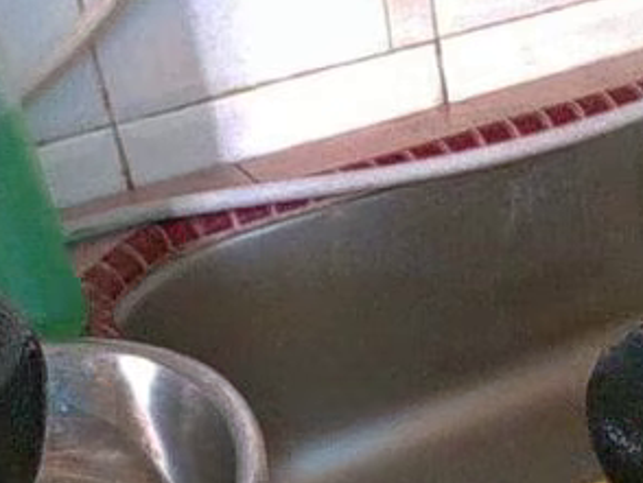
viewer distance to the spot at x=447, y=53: 52.4 cm
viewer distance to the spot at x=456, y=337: 45.9 cm
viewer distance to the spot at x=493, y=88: 53.9 cm
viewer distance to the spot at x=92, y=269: 37.0 cm
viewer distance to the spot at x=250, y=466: 16.6 cm
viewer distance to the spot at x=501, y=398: 46.8 cm
